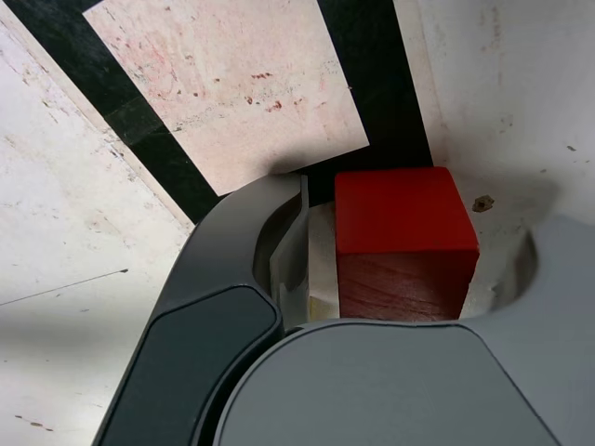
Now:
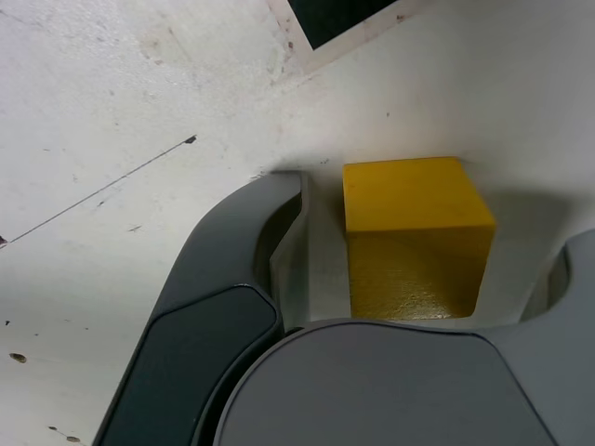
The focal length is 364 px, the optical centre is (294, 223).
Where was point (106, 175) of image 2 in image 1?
[62, 281]
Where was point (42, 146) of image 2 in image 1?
[11, 263]
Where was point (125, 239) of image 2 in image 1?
[77, 315]
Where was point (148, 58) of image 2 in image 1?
[90, 229]
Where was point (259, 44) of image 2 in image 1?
[170, 231]
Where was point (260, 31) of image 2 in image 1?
[170, 225]
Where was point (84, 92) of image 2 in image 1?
[43, 240]
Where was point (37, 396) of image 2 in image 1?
[6, 396]
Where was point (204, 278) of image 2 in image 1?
on the gripper
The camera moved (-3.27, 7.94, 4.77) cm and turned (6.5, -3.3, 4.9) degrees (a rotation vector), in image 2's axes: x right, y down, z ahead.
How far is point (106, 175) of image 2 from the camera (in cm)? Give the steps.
In image 1: (62, 281)
Lens distortion: small
Without the rotation = (62, 281) rotated by (-6.5, 3.3, -4.9) degrees = (92, 340)
Disparity in y = 340 − 175 = 165 px
Pixels from centre = 340 − 223 = 117 px
Depth = (focal length × move down − pixels from centre × move ahead) / disparity = (364 × 7.94 − 117 × 4.77) / 165 = (2890.16 − 558.09) / 165 = 2332.07 / 165 = 14.1 cm
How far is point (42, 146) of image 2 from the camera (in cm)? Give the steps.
In image 1: (11, 263)
Lens distortion: small
Without the rotation = (11, 263) rotated by (-6.5, 3.3, -4.9) degrees = (43, 326)
Disparity in y = 326 − 146 = 180 px
Pixels from centre = 326 − 223 = 103 px
Depth = (focal length × move down − pixels from centre × move ahead) / disparity = (364 × 7.94 − 103 × 4.77) / 180 = (2890.16 − 491.31) / 180 = 2398.85 / 180 = 13.3 cm
